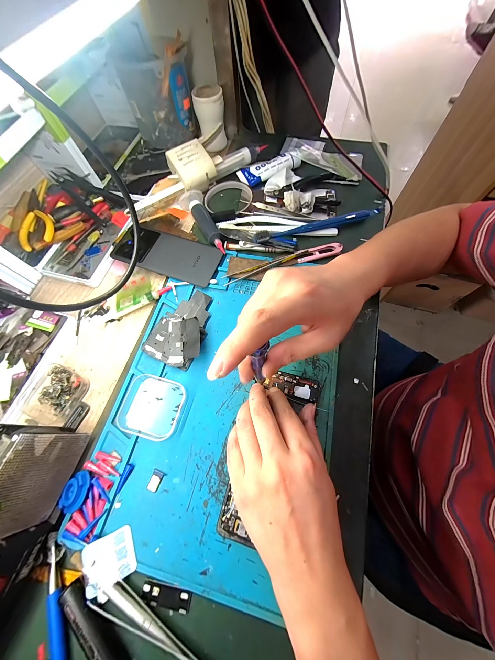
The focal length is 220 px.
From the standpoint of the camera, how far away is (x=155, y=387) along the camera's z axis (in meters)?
0.267

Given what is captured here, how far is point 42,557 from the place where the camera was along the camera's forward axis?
21.2 cm

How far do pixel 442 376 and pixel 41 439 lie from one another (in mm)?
471

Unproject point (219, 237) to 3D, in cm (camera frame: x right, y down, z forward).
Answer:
(-4.2, -14.1, 33.9)

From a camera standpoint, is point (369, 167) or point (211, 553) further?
point (369, 167)

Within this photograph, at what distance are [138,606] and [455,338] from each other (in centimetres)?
134.5

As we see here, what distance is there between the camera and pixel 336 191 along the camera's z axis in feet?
1.257

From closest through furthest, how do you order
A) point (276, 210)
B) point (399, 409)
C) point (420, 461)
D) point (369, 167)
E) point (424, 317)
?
point (420, 461) < point (399, 409) < point (276, 210) < point (369, 167) < point (424, 317)

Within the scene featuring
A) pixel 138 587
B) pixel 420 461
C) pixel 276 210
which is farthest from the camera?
pixel 276 210

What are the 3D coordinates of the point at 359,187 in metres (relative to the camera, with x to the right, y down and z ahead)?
(0.194, -0.246, 0.387)

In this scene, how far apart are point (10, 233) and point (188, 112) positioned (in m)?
0.364

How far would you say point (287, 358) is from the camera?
181mm

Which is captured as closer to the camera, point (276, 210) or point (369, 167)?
point (276, 210)

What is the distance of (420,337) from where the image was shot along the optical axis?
1068mm

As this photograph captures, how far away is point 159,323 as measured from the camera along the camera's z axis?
29.6 cm

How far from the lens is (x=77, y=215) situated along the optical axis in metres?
0.367

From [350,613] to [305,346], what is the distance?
178mm

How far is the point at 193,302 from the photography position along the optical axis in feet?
1.005

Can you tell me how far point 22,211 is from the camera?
361 millimetres

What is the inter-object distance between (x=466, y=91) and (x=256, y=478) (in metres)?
1.196

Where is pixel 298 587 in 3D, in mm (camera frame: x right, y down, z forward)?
(34, 173, 150)

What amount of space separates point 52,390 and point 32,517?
119 millimetres

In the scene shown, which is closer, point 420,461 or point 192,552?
point 192,552
